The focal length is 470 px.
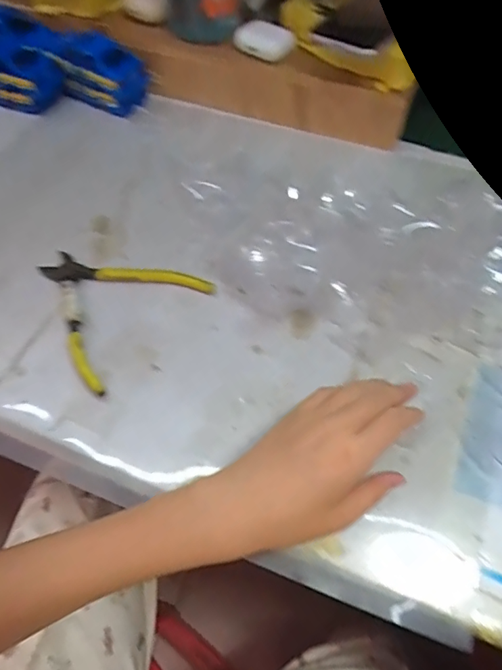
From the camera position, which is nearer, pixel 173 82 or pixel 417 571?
pixel 417 571

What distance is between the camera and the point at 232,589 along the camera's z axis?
3.044ft

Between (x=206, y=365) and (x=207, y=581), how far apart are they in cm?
73.5

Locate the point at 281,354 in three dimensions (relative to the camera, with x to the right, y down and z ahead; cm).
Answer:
(2.4, 1.6, 38.3)

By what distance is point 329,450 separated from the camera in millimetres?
268

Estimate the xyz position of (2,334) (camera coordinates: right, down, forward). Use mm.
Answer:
(-203, 0, 386)

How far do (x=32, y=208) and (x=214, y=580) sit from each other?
78.3 centimetres

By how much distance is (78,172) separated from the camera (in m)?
0.504

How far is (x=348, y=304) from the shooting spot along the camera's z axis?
1.304 ft

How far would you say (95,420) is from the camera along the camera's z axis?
0.350 metres

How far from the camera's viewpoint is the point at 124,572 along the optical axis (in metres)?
0.265

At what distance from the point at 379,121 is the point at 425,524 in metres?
0.409

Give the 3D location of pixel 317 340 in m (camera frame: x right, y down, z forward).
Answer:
(0.054, 0.005, 0.387)

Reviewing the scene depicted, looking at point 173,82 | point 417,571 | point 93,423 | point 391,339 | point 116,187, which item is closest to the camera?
point 417,571

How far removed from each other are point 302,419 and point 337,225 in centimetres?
20.2

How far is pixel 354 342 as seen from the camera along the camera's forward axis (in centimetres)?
38.6

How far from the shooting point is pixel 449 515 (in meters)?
0.311

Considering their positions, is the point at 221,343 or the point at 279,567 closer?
the point at 279,567

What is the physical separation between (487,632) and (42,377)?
0.343 metres

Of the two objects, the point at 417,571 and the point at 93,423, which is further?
the point at 93,423

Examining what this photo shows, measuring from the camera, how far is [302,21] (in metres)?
0.516

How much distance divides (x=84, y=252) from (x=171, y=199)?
0.104 m

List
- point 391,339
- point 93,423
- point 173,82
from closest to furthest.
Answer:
point 93,423 < point 391,339 < point 173,82
